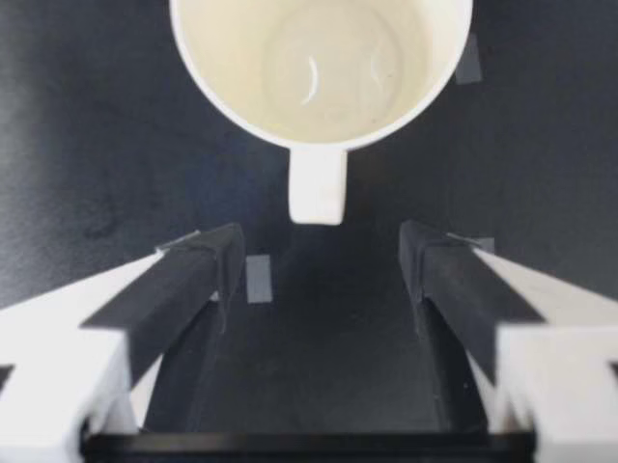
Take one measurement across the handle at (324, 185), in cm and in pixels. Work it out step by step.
Real size ≈ 1.6 cm
Opposite edges: (289, 184), (345, 186)
Apparent size = √((345 − 289)² + (186 − 184)²) = 56 px
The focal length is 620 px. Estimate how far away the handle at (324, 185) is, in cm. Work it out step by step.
Depth = focal length × real size ÷ apparent size = 620 × 1.6 ÷ 56 = 17.7 cm
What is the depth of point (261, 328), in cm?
25.0
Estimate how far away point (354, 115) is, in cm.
24.4
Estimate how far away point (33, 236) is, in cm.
25.5
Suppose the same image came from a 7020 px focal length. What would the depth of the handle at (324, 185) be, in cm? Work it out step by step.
Depth = focal length × real size ÷ apparent size = 7020 × 1.6 ÷ 56 = 200.6 cm
